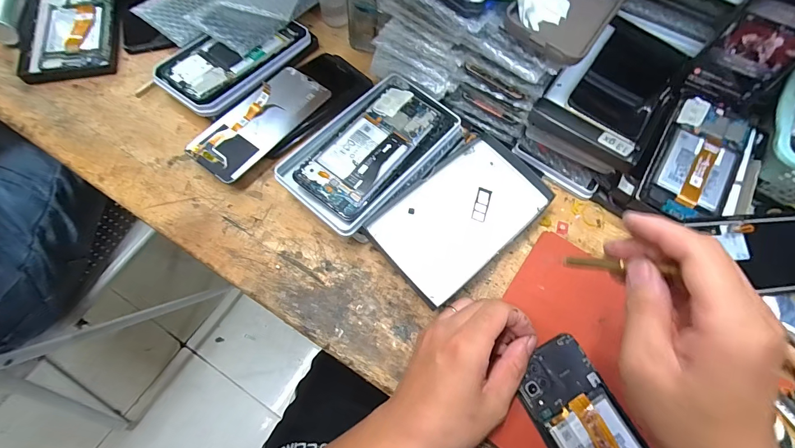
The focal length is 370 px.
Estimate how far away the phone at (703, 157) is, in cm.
38.1
